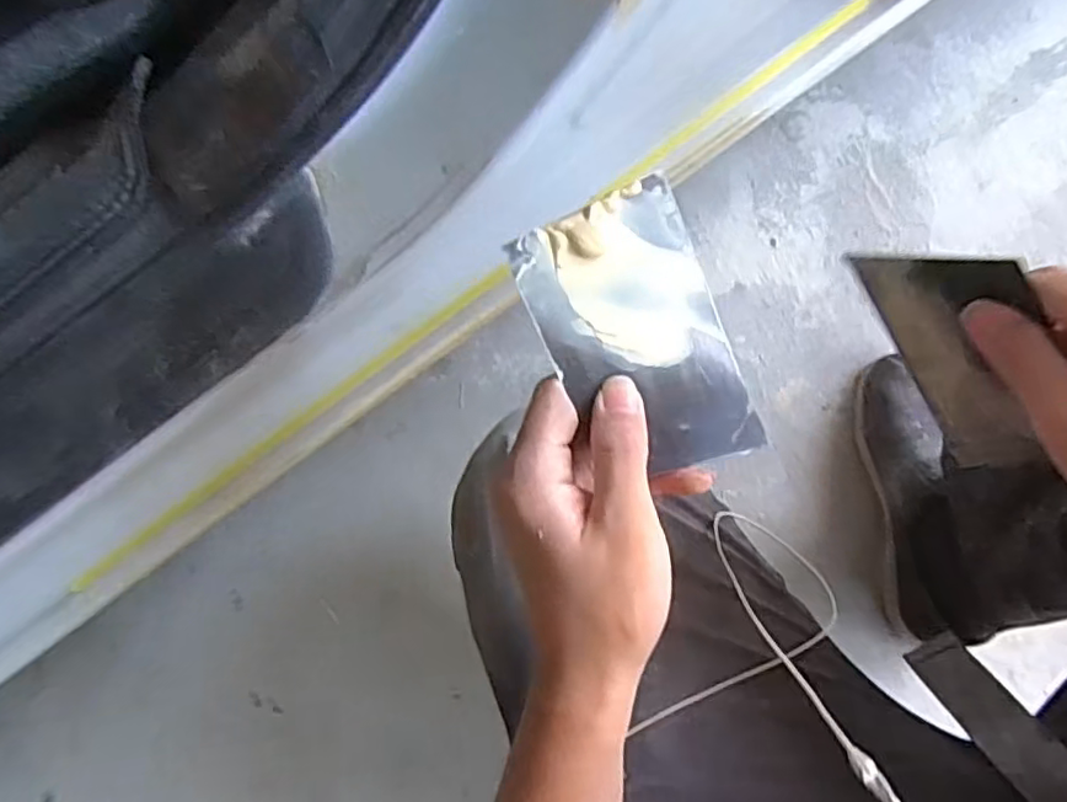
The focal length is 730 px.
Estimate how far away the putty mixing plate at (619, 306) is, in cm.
30.0
